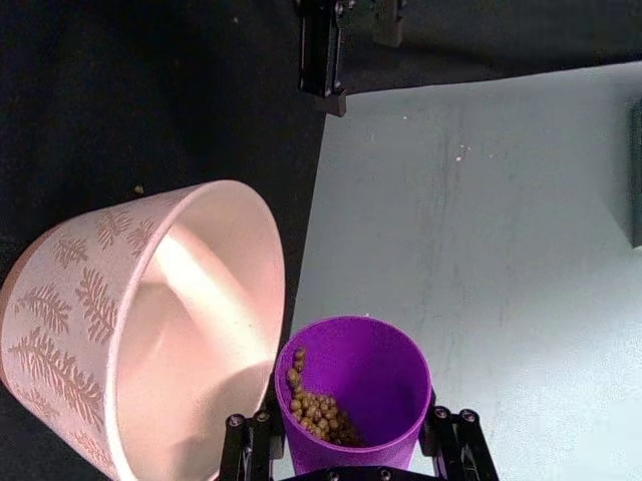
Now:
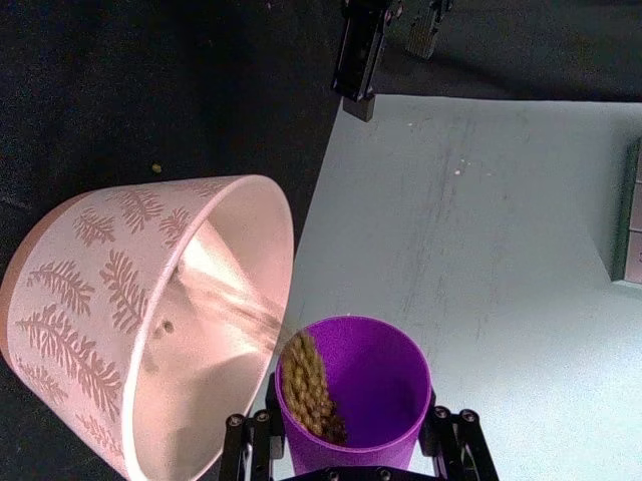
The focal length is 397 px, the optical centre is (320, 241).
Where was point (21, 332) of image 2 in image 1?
[13, 358]
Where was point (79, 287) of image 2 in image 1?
[58, 307]
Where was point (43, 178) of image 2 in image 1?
[23, 211]
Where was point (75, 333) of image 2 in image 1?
[58, 351]
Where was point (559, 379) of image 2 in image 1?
[591, 355]
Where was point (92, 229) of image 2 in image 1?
[69, 252]
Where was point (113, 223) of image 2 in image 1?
[87, 243]
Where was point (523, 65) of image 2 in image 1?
[509, 42]
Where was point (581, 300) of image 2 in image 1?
[603, 271]
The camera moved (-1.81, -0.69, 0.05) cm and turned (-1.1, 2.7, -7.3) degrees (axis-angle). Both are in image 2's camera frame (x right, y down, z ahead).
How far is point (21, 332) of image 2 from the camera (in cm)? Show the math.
In image 1: (13, 358)
Lens distortion: small
Without the rotation = (13, 358) rotated by (1.1, -2.7, 7.3) degrees = (-29, 312)
Disparity in x = -29 - 21 = -50 px
Pixels from centre = -29 - 320 = -349 px
Depth = (focal length * move right - pixels from centre * move ahead) / disparity = (397 * (-1.81) - (-349) * 0.05) / (-50) = (-718.57 - (-17.45)) / (-50) = -701.12 / (-50) = 14.0 cm
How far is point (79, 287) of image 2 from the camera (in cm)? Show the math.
In image 1: (58, 307)
Lens distortion: small
Without the rotation = (58, 307) rotated by (1.1, -2.7, 7.3) degrees = (25, 265)
Disparity in x = 25 - 79 = -54 px
Pixels from centre = 25 - 320 = -295 px
Depth = (focal length * move right - pixels from centre * move ahead) / disparity = (397 * (-1.81) - (-295) * 0.05) / (-54) = (-718.57 - (-14.75)) / (-54) = -703.82 / (-54) = 13.0 cm
